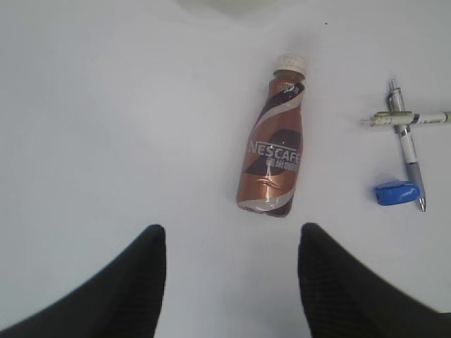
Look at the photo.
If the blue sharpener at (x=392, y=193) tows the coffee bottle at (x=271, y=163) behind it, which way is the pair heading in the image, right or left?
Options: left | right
right
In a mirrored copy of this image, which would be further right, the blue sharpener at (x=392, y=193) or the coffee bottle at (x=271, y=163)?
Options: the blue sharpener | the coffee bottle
the coffee bottle
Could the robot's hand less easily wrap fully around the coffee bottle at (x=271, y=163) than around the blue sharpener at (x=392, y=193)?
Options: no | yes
yes
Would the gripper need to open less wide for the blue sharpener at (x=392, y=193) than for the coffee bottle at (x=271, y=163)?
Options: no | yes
yes
